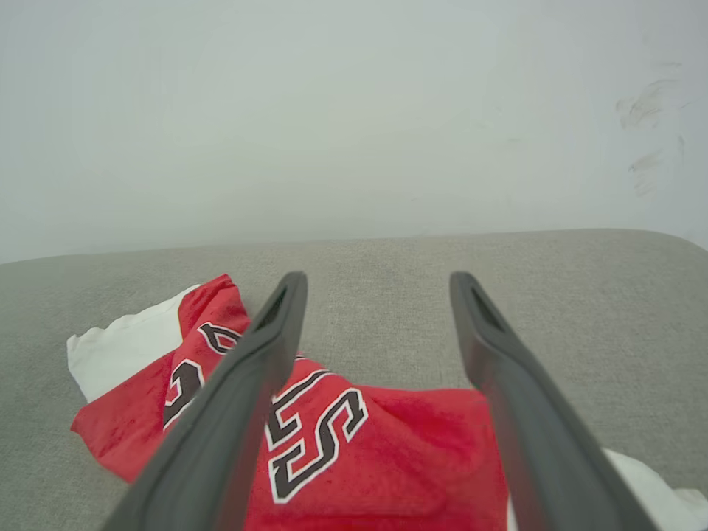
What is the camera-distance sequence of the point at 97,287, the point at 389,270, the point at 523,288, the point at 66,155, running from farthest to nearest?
the point at 66,155
the point at 97,287
the point at 389,270
the point at 523,288

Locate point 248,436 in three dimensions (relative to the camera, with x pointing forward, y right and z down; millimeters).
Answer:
(70, -20, 33)

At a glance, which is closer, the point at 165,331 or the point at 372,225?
the point at 165,331

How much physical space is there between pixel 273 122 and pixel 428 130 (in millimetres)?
252

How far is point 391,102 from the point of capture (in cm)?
54.9

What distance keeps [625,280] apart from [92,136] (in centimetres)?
83.7

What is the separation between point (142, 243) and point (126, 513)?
0.82m

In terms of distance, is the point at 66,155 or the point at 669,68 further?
the point at 66,155

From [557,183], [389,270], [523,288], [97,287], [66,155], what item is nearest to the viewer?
[523,288]

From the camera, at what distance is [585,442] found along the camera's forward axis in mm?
59

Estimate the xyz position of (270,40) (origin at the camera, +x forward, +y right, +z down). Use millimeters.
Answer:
(528, -124, -332)

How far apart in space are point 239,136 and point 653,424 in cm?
63.9

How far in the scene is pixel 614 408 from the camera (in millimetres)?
235

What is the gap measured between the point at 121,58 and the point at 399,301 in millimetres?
593

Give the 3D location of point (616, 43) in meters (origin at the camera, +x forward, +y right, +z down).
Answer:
(0.462, 0.364, -0.309)

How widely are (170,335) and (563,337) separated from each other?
1.152 ft

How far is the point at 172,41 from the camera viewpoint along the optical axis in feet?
1.79

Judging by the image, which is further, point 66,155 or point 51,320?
point 66,155

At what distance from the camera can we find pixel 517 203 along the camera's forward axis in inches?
23.88

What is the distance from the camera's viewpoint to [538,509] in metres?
0.06

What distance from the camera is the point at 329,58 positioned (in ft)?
1.74

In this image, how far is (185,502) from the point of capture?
0.06 meters

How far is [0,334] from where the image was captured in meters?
0.40
